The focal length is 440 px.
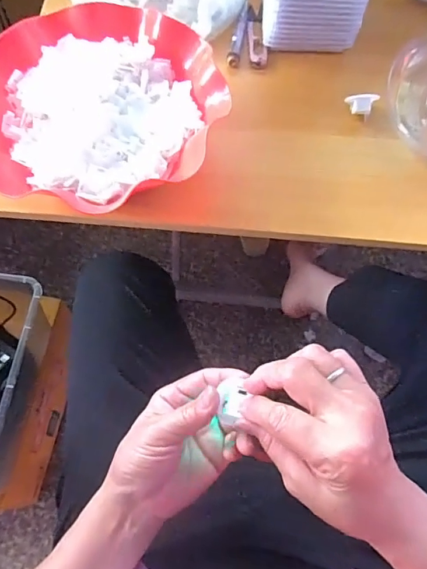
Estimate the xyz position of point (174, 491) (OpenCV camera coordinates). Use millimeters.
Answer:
(-31, 163, 338)

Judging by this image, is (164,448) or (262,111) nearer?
(164,448)

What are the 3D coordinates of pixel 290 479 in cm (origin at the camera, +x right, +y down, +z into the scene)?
(4.9, 12.5, 27.9)

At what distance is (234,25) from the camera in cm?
50.5

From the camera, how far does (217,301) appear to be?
0.956 metres

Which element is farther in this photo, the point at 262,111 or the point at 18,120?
the point at 262,111

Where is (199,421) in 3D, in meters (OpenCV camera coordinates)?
(-0.011, 0.099, 0.313)

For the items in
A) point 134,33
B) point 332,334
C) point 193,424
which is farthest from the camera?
point 332,334

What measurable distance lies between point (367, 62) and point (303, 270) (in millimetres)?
420

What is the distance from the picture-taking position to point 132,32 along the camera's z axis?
434 millimetres

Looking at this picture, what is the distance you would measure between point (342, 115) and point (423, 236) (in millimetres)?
149

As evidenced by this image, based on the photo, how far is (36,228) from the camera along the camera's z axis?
980 millimetres

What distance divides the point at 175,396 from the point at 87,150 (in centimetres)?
22.5

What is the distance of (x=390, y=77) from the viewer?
462 millimetres

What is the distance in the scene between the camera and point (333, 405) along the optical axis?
26.4 centimetres

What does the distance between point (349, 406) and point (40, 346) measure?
21.22 inches

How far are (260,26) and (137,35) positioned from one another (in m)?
0.159

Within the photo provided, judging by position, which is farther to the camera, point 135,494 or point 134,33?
point 134,33

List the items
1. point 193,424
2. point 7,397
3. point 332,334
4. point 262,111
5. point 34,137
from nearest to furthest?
point 193,424, point 34,137, point 262,111, point 7,397, point 332,334

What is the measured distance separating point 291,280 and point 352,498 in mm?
623

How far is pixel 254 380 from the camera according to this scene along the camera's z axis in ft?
1.007

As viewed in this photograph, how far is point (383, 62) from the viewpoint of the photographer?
48.5 centimetres

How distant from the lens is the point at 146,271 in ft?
1.899
